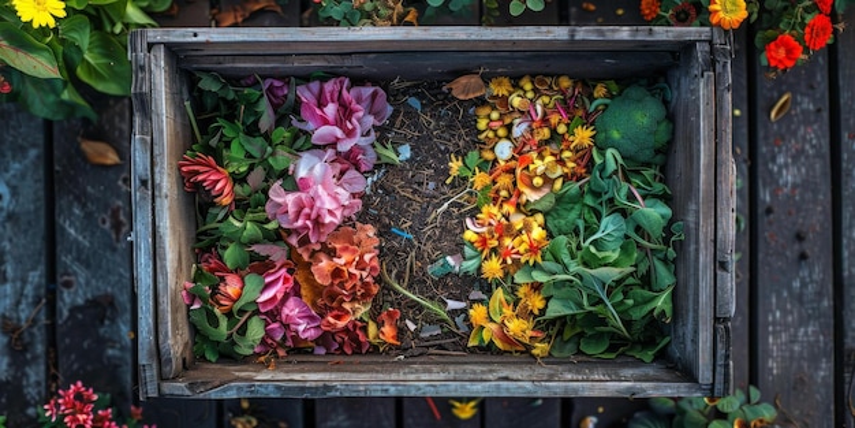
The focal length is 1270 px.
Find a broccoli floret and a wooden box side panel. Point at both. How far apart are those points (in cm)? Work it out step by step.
Broccoli floret: at (635, 126), depth ≈ 164.0 cm
Wooden box side panel: at (693, 211), depth ≈ 159.9 cm
Offset across the image ≈ 12.8 cm
Depth offset = 164.0 - 159.9 = 4.1 cm
Total distance = sqrt(offset across the image^2 + depth offset^2) = sqrt(12.8^2 + 4.1^2) = 13.4 cm
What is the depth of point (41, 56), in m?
1.56
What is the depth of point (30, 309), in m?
1.81
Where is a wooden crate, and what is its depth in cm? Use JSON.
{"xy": [437, 59], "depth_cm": 163.3}
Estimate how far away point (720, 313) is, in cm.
156.7
